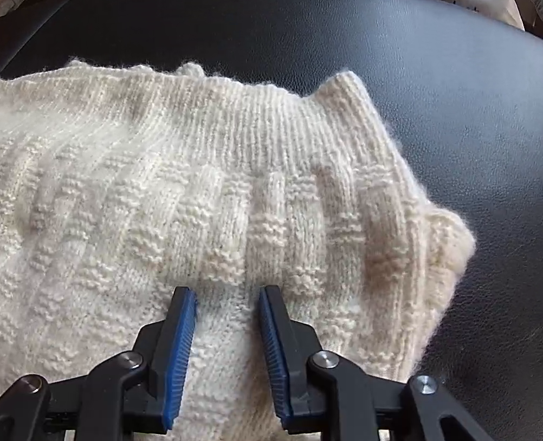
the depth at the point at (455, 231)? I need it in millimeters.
107 mm.

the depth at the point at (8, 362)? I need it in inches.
3.8 in.

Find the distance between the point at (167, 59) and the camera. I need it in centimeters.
22.2 cm.

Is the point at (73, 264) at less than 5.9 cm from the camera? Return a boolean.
False

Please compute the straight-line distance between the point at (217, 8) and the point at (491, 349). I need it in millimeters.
316 mm.

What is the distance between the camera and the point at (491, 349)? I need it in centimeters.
12.0 cm.

